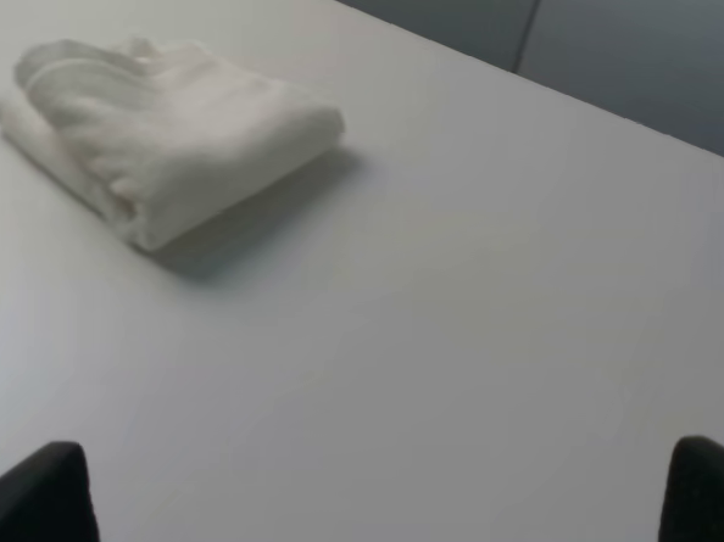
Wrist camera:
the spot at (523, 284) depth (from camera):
490 millimetres
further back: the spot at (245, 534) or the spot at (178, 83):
the spot at (178, 83)
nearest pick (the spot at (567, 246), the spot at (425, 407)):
the spot at (425, 407)
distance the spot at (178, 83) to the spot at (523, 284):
299 millimetres
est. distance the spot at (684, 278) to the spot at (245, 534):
331 millimetres
